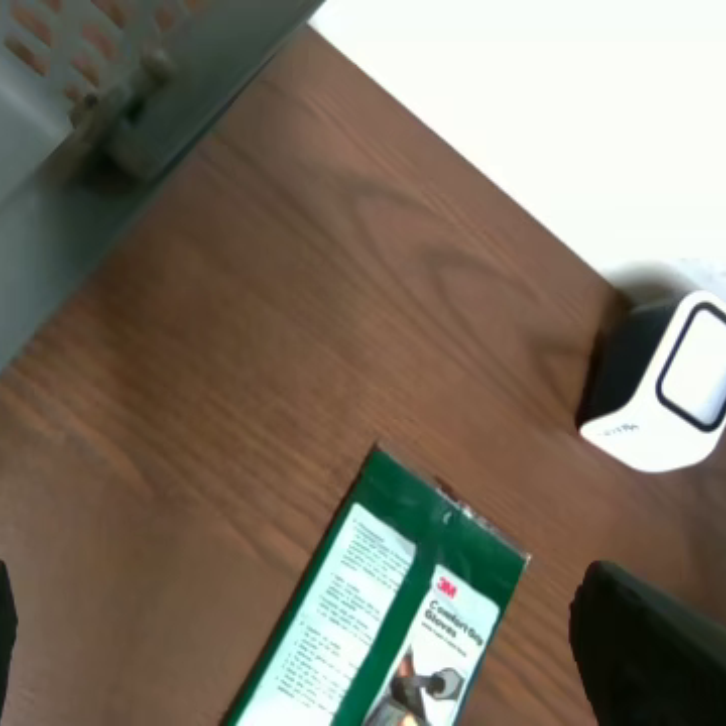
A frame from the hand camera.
Q1. Camera view: the green packet left or right of the gripper?
A1. Right.

Q2. Is the gripper going to be short of the green packet even after moving 20 inches in the direction it points? Answer yes or no.
A2. No.

